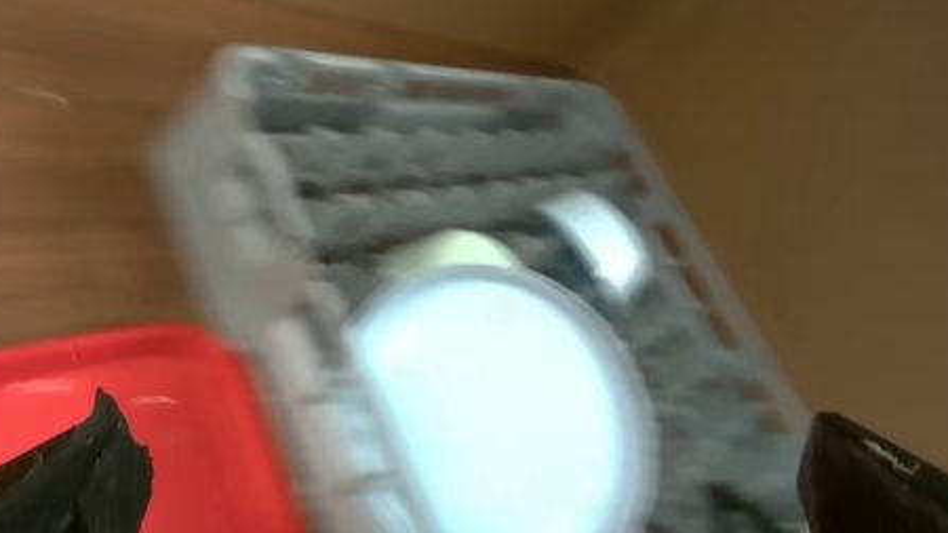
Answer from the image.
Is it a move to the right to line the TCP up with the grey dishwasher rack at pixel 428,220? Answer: no
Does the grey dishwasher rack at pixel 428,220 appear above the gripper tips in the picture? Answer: yes
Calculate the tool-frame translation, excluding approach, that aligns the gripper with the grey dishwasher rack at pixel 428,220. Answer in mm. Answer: left 35mm, down 160mm
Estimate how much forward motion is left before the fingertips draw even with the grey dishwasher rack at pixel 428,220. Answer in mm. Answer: approximately 379mm
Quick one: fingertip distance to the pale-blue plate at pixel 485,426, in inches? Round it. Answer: approximately 13in
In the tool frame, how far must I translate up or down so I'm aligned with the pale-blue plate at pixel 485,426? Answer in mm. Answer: down 235mm
